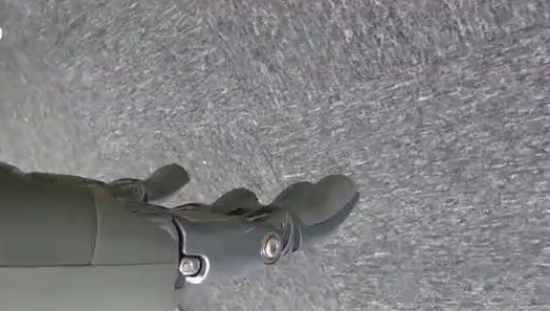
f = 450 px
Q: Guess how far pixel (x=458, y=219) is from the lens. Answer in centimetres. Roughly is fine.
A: 72 cm.
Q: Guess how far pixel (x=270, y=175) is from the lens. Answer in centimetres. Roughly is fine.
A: 87 cm.
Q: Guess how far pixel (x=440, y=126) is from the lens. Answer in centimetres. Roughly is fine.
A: 66 cm.
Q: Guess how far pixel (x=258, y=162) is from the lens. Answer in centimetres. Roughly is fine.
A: 87 cm.
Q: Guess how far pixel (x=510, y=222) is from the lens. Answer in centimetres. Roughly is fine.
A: 69 cm.
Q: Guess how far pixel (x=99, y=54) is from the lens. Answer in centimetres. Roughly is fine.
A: 95 cm.
